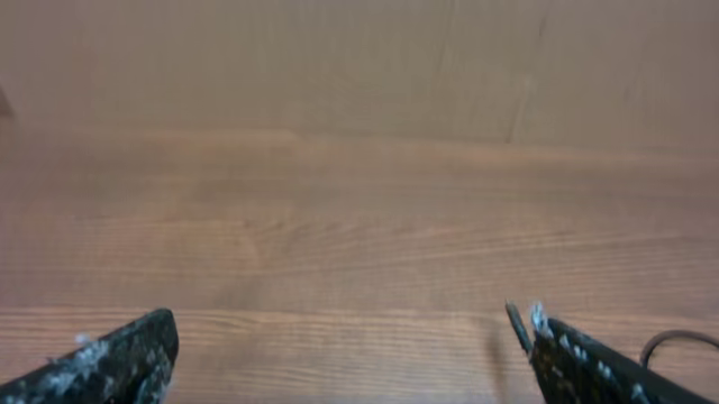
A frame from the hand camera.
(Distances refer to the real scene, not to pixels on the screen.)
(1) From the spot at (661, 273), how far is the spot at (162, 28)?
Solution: 27.3 in
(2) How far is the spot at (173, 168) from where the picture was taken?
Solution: 19.0 in
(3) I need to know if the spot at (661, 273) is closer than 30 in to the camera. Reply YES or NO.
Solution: YES
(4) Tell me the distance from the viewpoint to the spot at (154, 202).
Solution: 16.4 in
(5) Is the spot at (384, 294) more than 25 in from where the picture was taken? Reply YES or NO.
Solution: NO
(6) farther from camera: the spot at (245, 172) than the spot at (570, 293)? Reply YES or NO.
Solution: YES
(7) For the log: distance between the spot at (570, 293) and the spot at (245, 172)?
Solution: 15.7 in
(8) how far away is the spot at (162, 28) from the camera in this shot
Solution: 20.5 in
